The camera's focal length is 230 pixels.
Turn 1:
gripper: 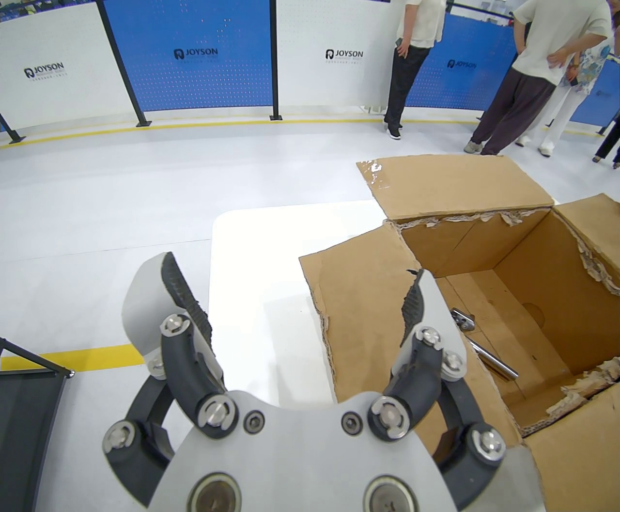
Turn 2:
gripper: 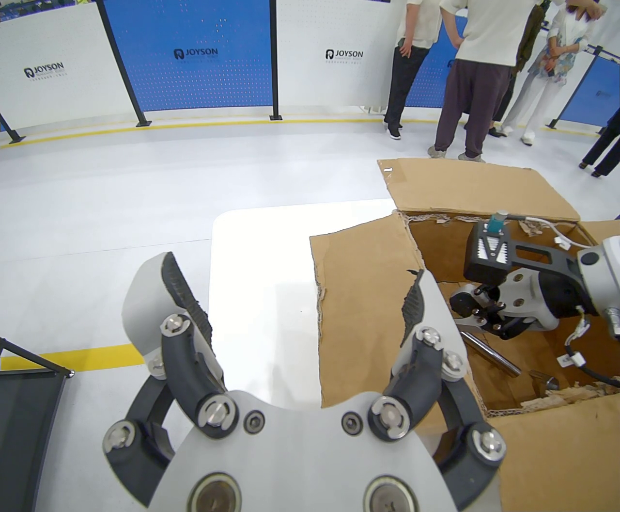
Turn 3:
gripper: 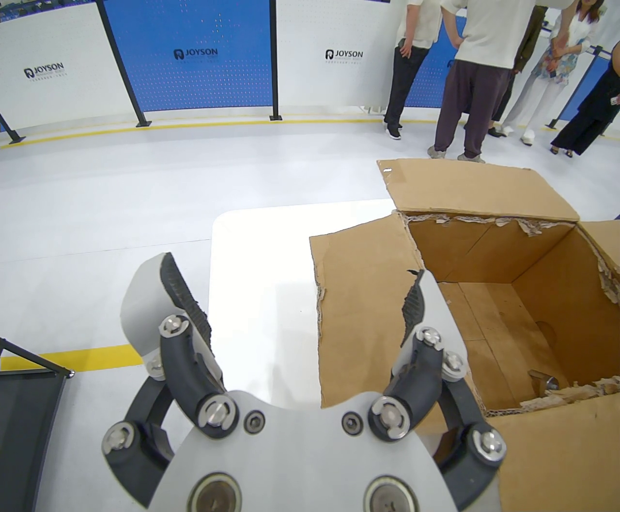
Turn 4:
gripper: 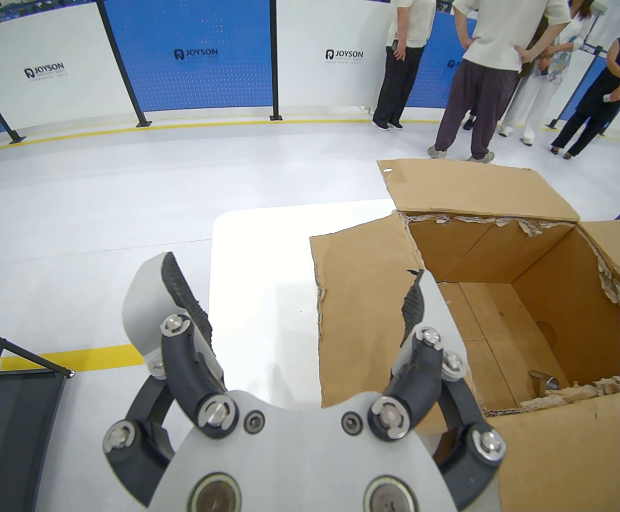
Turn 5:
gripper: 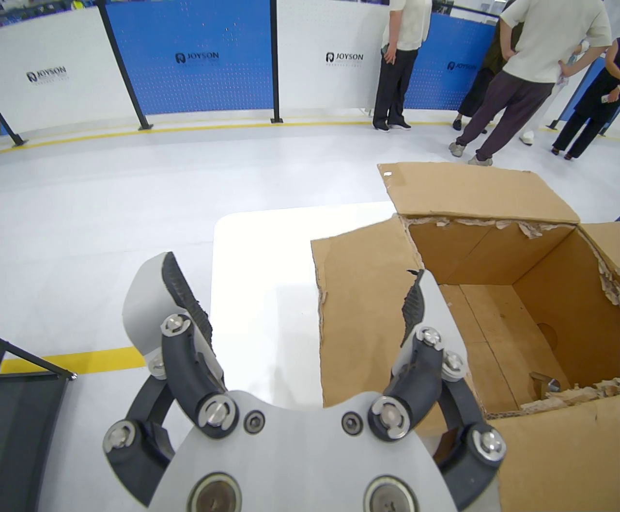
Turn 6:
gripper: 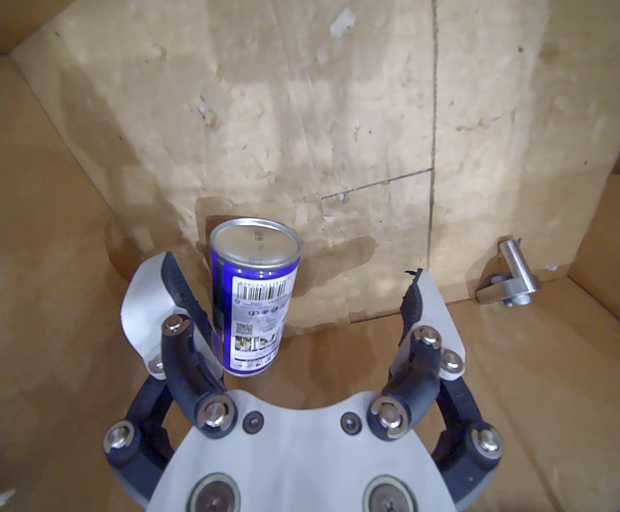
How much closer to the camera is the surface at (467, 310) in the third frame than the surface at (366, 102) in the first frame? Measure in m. 2.4 metres
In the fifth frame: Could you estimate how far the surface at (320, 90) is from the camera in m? about 2.6 metres
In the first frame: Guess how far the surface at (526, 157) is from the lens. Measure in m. about 2.5 metres
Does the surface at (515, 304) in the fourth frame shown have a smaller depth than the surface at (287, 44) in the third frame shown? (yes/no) yes
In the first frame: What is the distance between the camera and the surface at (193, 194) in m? about 1.7 metres
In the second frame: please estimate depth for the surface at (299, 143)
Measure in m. about 2.3 metres
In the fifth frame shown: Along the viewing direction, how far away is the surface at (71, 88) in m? about 2.1 metres
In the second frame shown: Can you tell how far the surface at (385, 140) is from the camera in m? about 2.5 metres
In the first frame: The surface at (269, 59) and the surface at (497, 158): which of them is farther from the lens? the surface at (269, 59)
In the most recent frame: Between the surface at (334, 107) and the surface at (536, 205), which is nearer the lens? the surface at (334, 107)
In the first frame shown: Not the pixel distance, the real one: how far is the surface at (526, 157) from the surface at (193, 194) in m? about 3.6 metres
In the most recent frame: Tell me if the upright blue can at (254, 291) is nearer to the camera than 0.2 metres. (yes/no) yes
